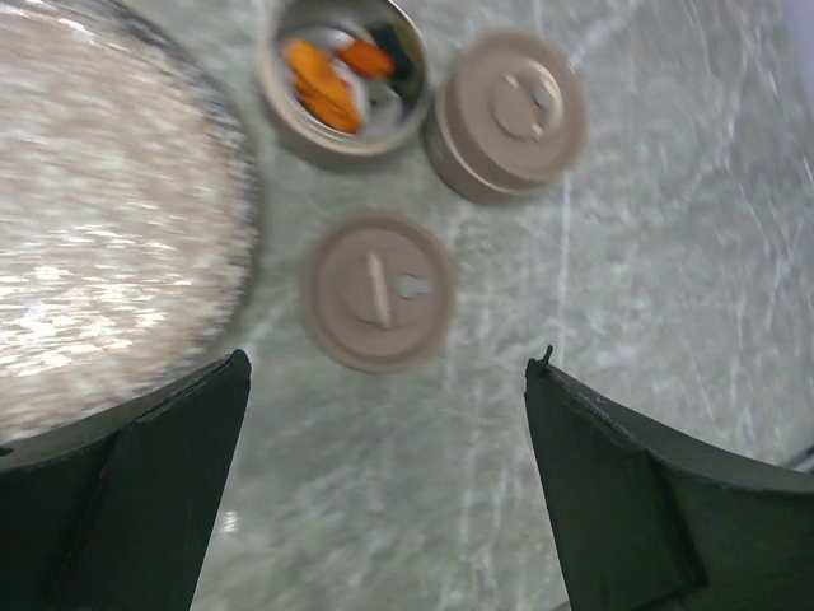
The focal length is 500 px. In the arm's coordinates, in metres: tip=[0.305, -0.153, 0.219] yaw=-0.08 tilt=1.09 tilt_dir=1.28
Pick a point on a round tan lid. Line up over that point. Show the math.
Round tan lid: pixel (379, 289)
Spot straight below the gripper: (281, 381)
Gap right in the picture ≈ 0.061 m
Gap up in the picture ≈ 0.065 m
Picture right, in the arm's axes = (cos(yaw), sin(yaw)) = (cos(-0.08), sin(-0.08)) = (0.997, -0.080)
Picture up, in the arm's axes = (-sin(yaw), cos(yaw)) = (0.080, 0.997)
Move = gap right * picture right + gap up * picture up = 0.061 * (0.997, -0.080) + 0.065 * (0.080, 0.997) = (0.066, 0.060) m
New position = tip + move = (0.305, -0.153) + (0.066, 0.060) = (0.371, -0.093) m
Distance to move = sqrt(0.066^2 + 0.060^2) = 0.089 m
Lined up to begin with (within 0.02 m)? 0.089 >= 0.02, so no
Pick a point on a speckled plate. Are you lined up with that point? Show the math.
Speckled plate: pixel (131, 190)
Spot straight below the gripper: (281, 381)
Gap right in the picture ≈ -0.100 m
Gap up in the picture ≈ 0.113 m
Picture right, in the arm's axes = (cos(yaw), sin(yaw)) = (cos(-0.08), sin(-0.08)) = (0.997, -0.080)
Picture up, in the arm's axes = (-sin(yaw), cos(yaw)) = (0.080, 0.997)
Move = gap right * picture right + gap up * picture up = -0.100 * (0.997, -0.080) + 0.113 * (0.080, 0.997) = (-0.091, 0.121) m
New position = tip + move = (0.305, -0.153) + (-0.091, 0.121) = (0.214, -0.032) m
Distance to move = sqrt((-0.091)^2 + 0.121^2) = 0.151 m
Lined up (within 0.02 m)? 0.151 >= 0.02, so no
